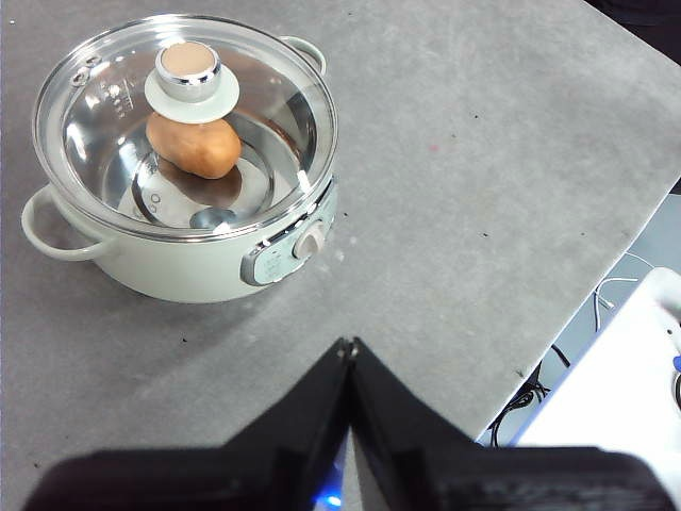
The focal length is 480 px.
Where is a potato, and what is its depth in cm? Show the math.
Pixel: (194, 145)
Endpoints: (149, 142), (241, 152)
Span in the image = √((241 - 149)² + (152 - 142)²) = 93 px
Actual span ≈ 8.3 cm
Depth = focal length · actual span / span in the image = 480 · 8.3 / 93 = 42.8 cm
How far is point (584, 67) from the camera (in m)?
0.725
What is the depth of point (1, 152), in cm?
52.9
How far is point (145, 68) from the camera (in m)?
0.440
